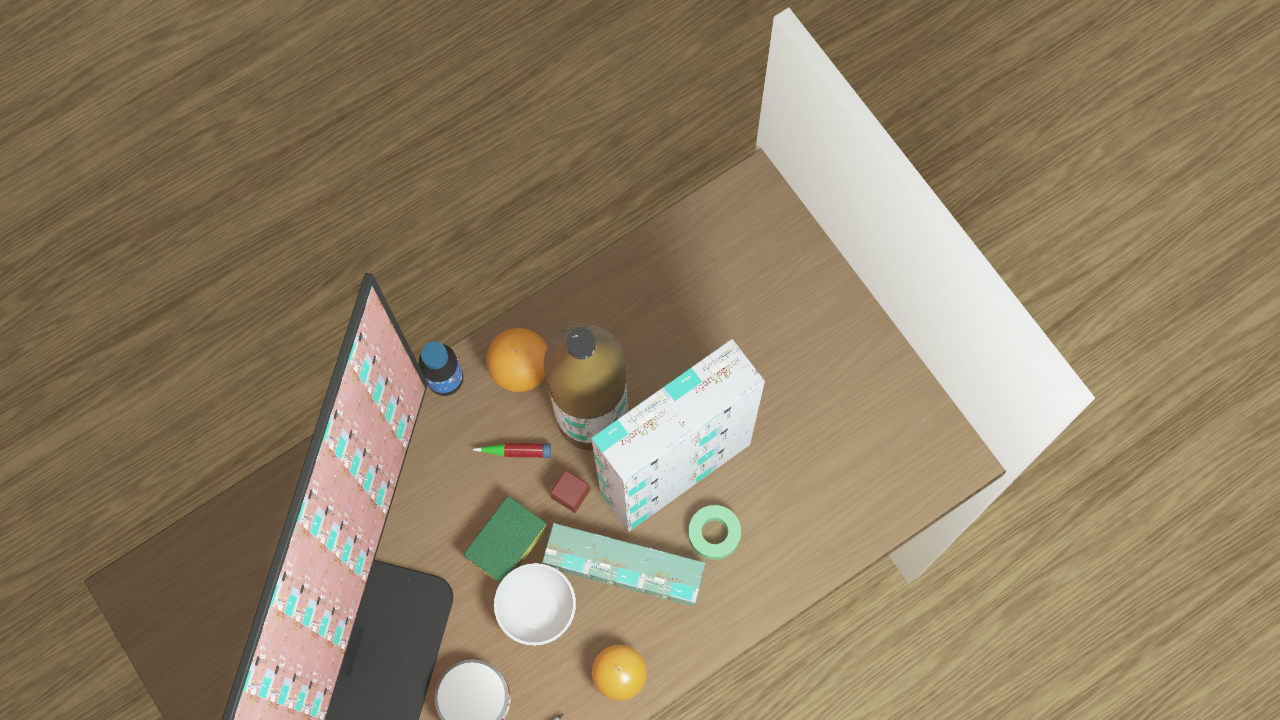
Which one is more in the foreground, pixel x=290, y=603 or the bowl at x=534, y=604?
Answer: pixel x=290, y=603
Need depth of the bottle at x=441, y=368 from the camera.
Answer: 1.9 meters
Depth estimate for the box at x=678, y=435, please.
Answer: 1.7 meters
